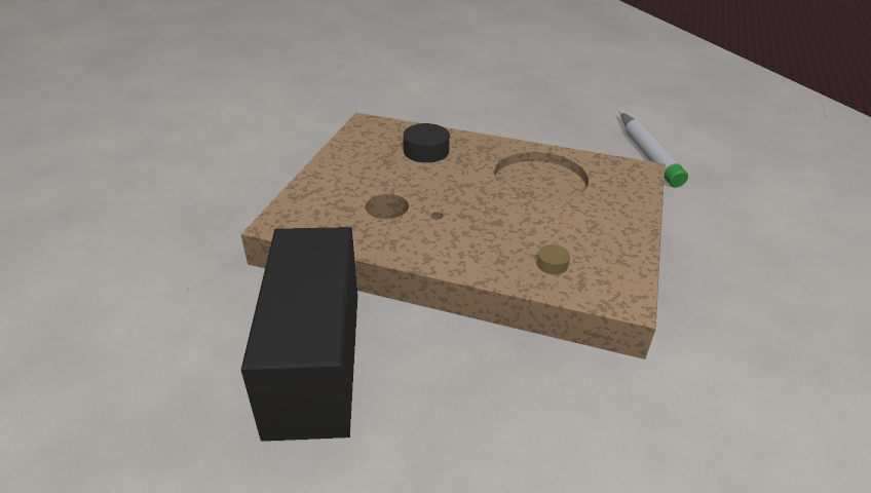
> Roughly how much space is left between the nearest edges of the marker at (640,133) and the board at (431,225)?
9mm.
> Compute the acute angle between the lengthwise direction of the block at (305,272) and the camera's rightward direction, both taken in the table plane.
87 deg.
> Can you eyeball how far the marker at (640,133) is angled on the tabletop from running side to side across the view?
81 deg.
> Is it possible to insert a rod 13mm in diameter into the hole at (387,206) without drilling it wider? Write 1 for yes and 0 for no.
1
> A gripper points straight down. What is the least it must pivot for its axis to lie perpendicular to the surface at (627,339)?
90 deg.
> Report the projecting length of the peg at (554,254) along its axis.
6mm.
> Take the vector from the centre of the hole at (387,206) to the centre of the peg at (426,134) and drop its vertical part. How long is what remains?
62mm.
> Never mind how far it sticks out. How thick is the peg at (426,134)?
28mm.
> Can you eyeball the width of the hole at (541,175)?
53mm.
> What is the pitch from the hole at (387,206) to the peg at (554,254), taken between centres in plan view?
93mm.
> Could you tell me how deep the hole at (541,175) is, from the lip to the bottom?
6mm.
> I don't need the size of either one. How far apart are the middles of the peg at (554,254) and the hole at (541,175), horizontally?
78mm.
